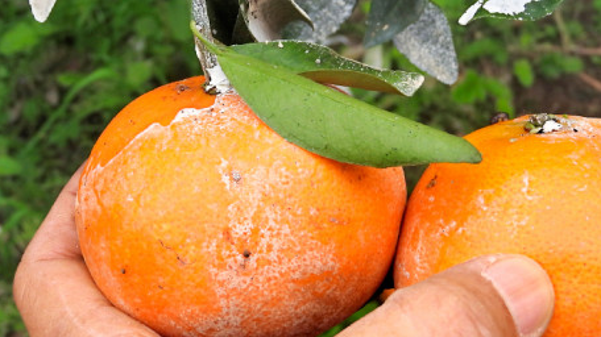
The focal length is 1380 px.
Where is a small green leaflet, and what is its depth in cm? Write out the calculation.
Pixel: (335, 117)
Opposite edges: (203, 44), (480, 159)
Size in pixels = sqrt((480 - 203)**2 + (159 - 44)**2) = 300 px
Real size ~ 6.9 cm
Distance from the camera = focal length * real size / size in pixels = 1380 * 6.9 / 300 = 31.7 cm
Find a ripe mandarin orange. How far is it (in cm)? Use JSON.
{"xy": [579, 240], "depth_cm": 32.0}
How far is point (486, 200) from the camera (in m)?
0.33
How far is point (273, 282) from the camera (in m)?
0.32
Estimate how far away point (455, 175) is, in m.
0.34
